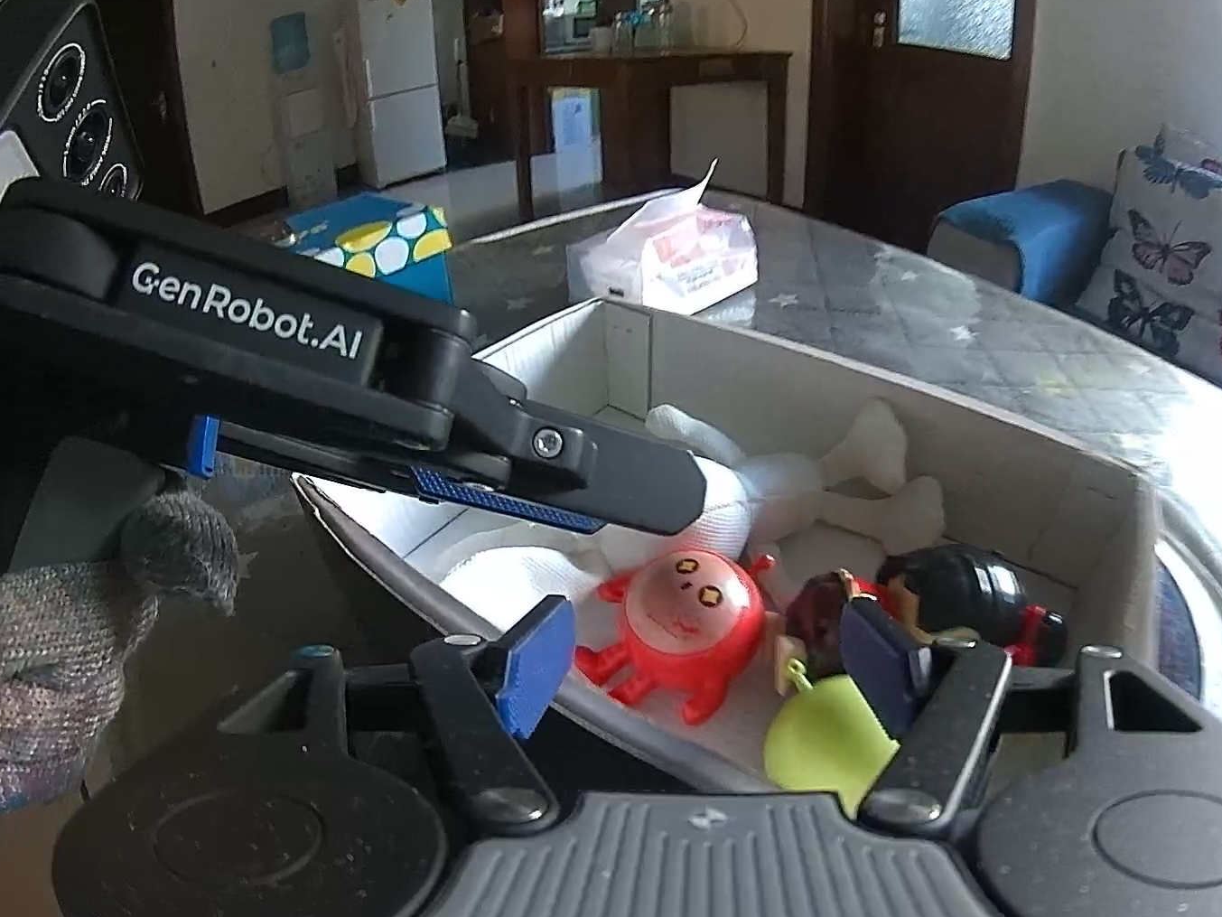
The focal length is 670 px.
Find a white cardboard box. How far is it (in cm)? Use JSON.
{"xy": [1071, 516], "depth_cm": 24.9}
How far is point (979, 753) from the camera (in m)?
0.06
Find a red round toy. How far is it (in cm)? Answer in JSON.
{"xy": [690, 626], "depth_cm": 19.9}
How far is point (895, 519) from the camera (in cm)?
27.6
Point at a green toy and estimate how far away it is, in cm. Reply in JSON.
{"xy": [825, 740], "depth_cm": 16.5}
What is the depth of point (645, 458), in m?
0.13
